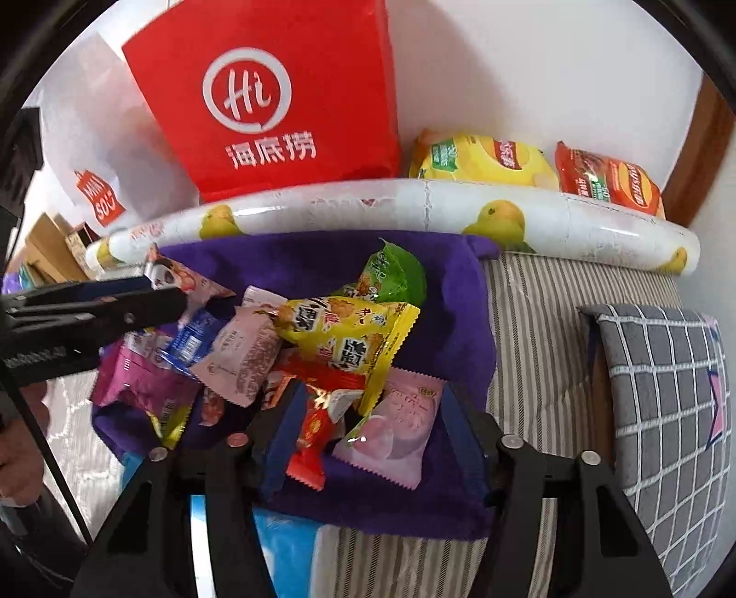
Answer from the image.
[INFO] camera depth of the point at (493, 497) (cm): 6.0
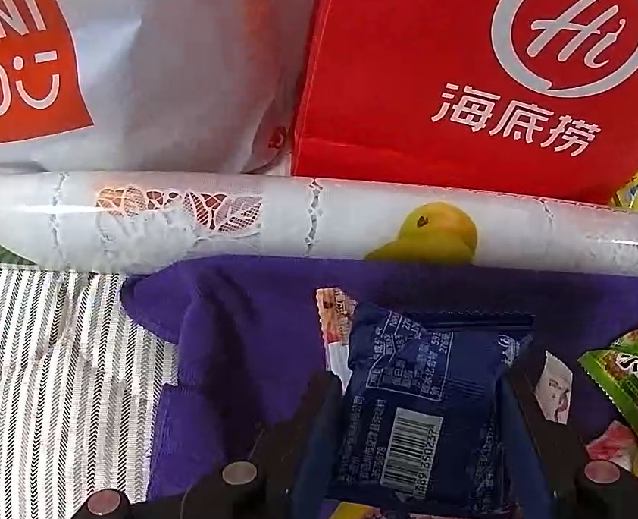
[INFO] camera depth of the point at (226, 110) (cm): 22.2
